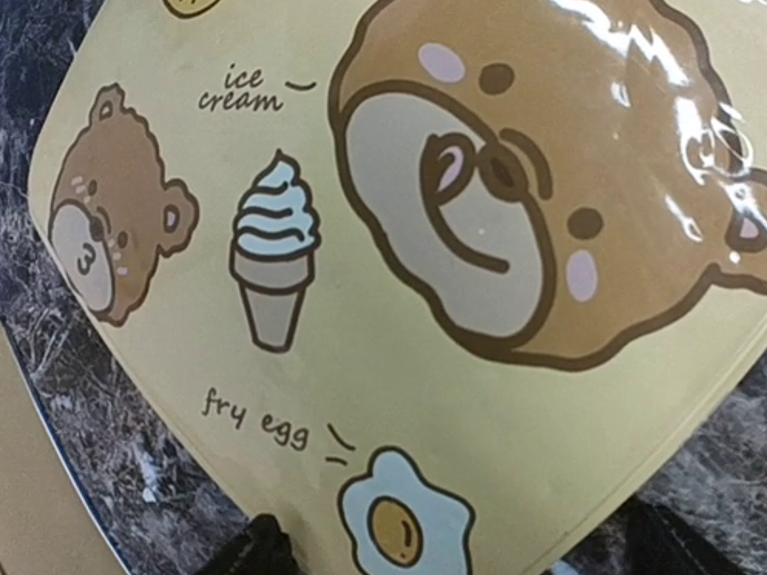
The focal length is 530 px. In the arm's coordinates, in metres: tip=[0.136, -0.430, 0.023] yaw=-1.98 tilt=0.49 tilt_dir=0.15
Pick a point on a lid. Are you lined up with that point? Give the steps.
Lid: pixel (435, 193)
Spot straight below the gripper: (466, 537)
Error right in the image ≈ -0.004 m
Error up in the image ≈ 0.066 m
Image right, in the arm's axes = (cos(yaw), sin(yaw)) = (cos(-1.98), sin(-1.98)) = (-0.398, -0.917)
Image up, in the arm's axes = (-sin(yaw), cos(yaw)) = (0.917, -0.398)
Move = error right × image right + error up × image up = -0.004 × (-0.398, -0.917) + 0.066 × (0.917, -0.398) = (0.062, -0.023) m
Target = tip + move = (0.136, -0.430) + (0.062, -0.023) = (0.198, -0.453) m
Length of the move = √(0.062² + (-0.023)²) = 0.066 m
Lined up (within 0.02 m)? 0.066 ≥ 0.02, so no
